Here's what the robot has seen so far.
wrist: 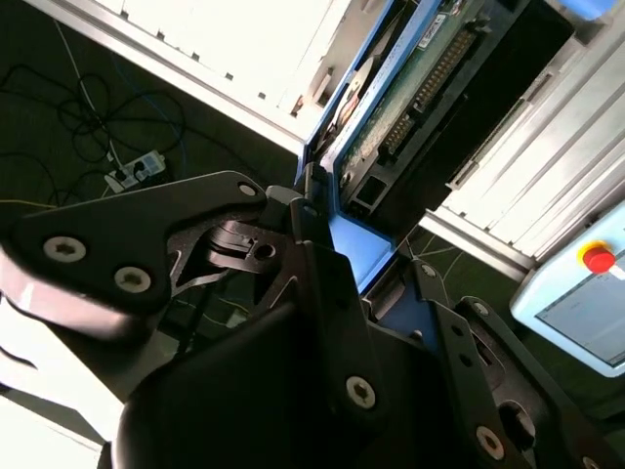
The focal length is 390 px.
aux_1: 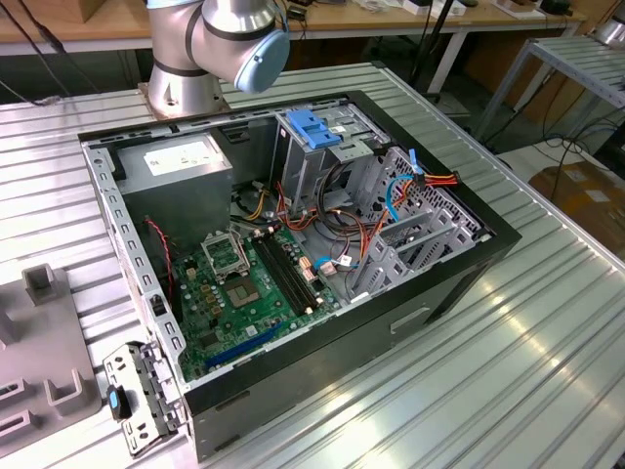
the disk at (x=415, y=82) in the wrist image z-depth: 12.4 centimetres
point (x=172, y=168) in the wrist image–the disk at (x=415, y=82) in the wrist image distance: 136.1 centimetres
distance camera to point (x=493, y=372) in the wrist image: 10.9 centimetres
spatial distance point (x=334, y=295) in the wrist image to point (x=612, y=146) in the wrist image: 48.0 centimetres
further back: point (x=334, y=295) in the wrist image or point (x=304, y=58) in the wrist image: point (x=304, y=58) in the wrist image
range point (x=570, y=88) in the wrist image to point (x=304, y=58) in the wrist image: 27.7 centimetres
